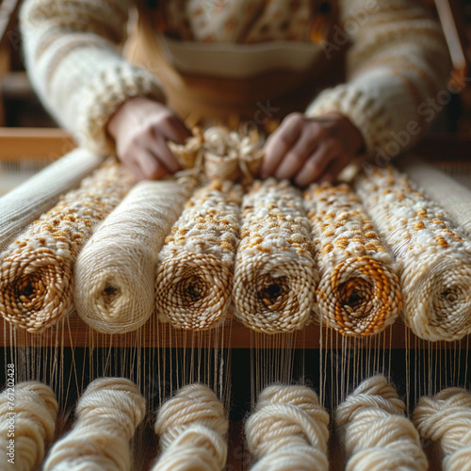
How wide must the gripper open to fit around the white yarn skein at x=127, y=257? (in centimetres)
6.3
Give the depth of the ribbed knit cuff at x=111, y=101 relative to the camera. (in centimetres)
107.6
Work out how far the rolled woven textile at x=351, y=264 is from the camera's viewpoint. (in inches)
29.0
